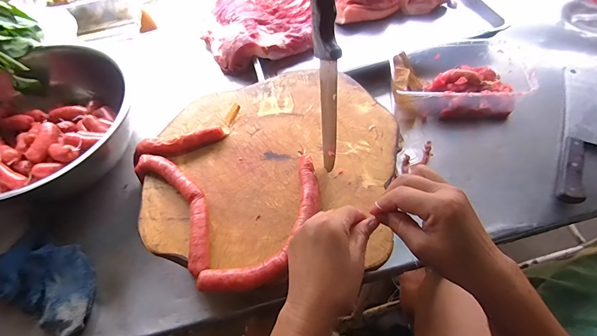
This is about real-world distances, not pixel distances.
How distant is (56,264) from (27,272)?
3.8 centimetres

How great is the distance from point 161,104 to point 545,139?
2.696 feet

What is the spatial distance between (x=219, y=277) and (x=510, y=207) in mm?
489

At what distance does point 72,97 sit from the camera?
0.706 metres

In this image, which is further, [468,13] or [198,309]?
[468,13]

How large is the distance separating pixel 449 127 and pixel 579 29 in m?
0.482

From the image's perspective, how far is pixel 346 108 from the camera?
0.571 meters

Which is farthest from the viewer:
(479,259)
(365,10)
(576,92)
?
(365,10)

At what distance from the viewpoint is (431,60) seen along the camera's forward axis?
27.59 inches

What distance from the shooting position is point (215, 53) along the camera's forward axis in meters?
0.762

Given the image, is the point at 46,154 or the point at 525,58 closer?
the point at 46,154

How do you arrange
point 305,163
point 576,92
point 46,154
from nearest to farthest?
point 305,163 → point 46,154 → point 576,92

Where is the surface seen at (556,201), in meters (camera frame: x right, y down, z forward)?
(0.433, 0.056, 0.541)

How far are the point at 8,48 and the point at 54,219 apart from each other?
13.67 inches

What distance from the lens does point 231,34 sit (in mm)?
745

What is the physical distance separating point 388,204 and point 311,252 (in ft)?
0.296

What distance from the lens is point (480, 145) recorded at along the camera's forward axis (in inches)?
24.67

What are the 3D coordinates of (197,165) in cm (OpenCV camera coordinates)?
(-16.3, -0.3, 52.3)

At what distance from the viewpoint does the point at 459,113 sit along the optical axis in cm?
63.7

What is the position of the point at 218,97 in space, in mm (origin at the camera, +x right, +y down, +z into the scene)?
(-149, -131, 608)

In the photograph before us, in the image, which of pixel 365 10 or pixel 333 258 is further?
pixel 365 10

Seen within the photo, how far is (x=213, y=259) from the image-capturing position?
1.425 ft

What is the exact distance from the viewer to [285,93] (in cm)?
60.2
